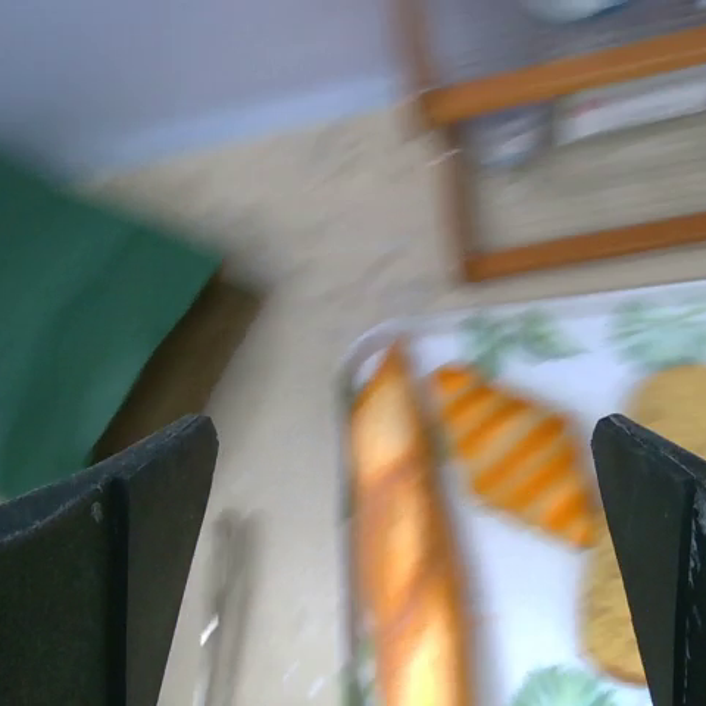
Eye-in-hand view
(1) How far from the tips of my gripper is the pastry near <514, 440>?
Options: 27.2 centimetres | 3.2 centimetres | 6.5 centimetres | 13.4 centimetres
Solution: 27.2 centimetres
